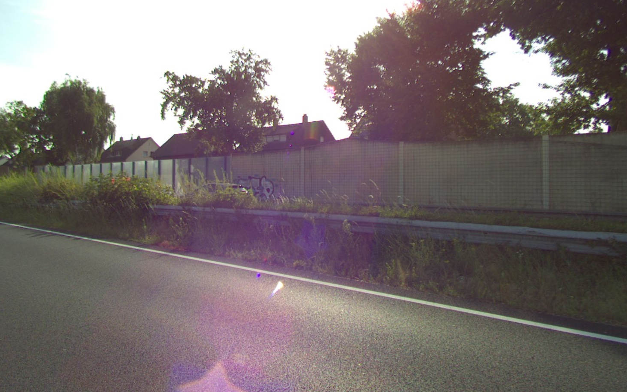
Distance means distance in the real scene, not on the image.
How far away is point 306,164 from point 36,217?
44.7ft

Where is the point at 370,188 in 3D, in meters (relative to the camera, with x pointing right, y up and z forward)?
(2.87, 0.39, 22.06)

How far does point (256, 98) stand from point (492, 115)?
18794mm

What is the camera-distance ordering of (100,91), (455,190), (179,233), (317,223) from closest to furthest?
(317,223), (179,233), (455,190), (100,91)

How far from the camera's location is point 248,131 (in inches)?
1407

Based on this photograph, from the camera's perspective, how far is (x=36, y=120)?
51173 millimetres

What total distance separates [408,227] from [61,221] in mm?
12915

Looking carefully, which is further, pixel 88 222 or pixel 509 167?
pixel 509 167

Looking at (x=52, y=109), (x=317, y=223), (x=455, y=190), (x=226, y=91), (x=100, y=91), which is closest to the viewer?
(x=317, y=223)

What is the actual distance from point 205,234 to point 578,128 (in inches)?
721

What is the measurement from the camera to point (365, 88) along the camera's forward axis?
2351cm

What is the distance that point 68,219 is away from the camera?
47.2ft

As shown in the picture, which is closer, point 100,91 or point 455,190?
point 455,190

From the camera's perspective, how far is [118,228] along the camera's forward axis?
40.6 feet

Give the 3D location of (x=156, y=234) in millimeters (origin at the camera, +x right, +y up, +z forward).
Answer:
(-4043, -976, 10852)

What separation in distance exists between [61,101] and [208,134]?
25.2 meters

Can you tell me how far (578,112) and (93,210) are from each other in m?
20.7

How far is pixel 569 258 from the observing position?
633 centimetres

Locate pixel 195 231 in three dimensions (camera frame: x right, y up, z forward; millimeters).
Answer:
(-2895, -850, 10337)

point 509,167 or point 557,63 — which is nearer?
point 509,167

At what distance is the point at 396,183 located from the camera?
21.2 m

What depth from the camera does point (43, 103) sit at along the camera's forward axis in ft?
164

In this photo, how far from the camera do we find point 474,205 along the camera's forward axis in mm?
19147
